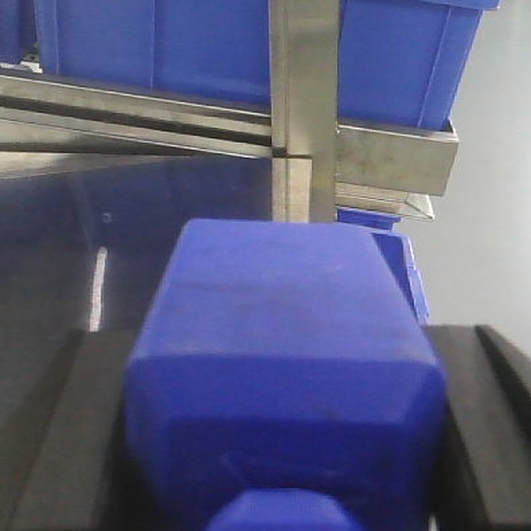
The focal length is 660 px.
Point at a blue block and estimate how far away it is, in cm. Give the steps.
Location: (284, 369)
Opposite edges: (128, 376), (444, 380)
Apparent size = √((444 - 128)² + (380 - 376)²) = 316 px
Actual size ≈ 3.9 cm
Depth = focal length × actual size / apparent size = 660 × 3.9 / 316 = 8.1 cm
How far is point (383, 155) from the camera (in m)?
0.705
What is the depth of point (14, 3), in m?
0.737
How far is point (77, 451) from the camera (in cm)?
7.8
